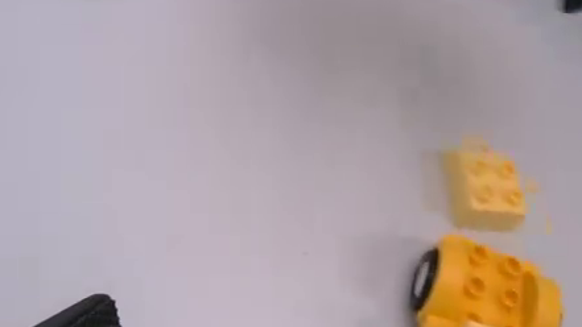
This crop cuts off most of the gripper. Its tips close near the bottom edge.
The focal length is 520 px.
How much further along its pointing direction must the tool tip go to reach the level of the yellow block at (x=486, y=195)?
14.5 cm.
Sideways, where's the yellow block at (x=486, y=195) compared to the fingertips?
5.8 cm right.
